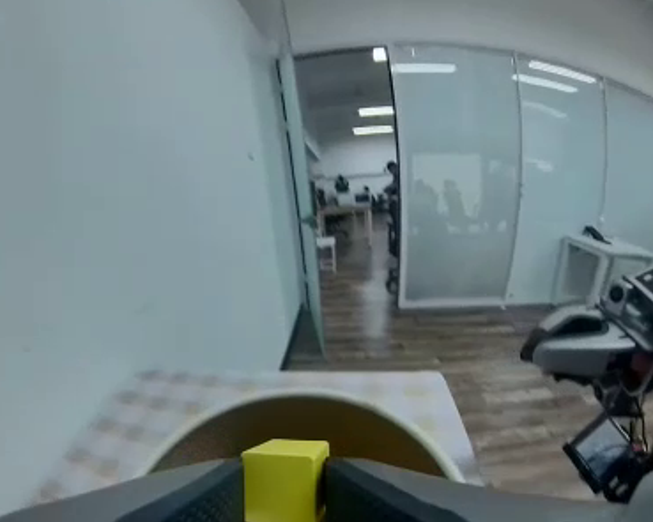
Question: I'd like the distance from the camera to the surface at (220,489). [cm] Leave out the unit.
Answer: 6.7

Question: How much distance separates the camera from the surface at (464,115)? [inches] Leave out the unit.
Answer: 92.8

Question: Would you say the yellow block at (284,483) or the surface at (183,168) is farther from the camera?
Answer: surface at (183,168)

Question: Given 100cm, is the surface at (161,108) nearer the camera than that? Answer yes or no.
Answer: Yes

